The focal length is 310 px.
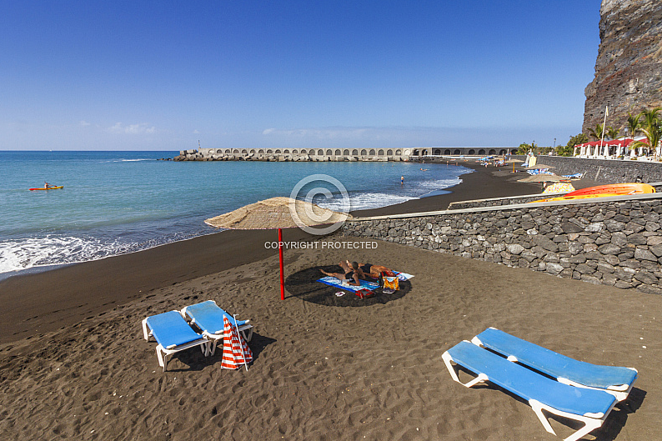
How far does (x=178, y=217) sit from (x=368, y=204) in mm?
14001

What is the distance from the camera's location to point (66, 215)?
2069 centimetres

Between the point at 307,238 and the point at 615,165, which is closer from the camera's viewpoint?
the point at 307,238

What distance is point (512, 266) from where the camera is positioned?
8.52 m

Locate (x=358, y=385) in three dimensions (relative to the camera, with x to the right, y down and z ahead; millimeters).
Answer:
(378, 2276, 4310)

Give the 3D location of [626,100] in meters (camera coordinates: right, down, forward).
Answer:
(50.84, -20.77, 53.72)

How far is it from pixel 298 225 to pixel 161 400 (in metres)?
4.12

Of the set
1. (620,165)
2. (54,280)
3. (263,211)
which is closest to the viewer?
(263,211)

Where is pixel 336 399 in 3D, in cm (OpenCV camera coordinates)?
(6, 234, 407)

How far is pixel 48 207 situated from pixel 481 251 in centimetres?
3001

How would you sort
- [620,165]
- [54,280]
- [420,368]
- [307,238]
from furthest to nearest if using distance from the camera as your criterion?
[620,165]
[307,238]
[54,280]
[420,368]

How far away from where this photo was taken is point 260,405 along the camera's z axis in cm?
400

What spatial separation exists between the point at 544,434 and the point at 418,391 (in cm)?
135

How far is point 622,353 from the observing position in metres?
4.75

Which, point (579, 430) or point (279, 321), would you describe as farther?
point (279, 321)

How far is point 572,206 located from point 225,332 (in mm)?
8070

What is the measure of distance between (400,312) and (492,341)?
2.02 meters

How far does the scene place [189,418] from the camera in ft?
12.6

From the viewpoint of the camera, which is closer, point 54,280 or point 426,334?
point 426,334

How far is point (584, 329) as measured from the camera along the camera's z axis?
542 centimetres

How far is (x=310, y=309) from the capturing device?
21.8ft

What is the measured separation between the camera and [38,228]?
668 inches

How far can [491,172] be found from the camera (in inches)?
2101
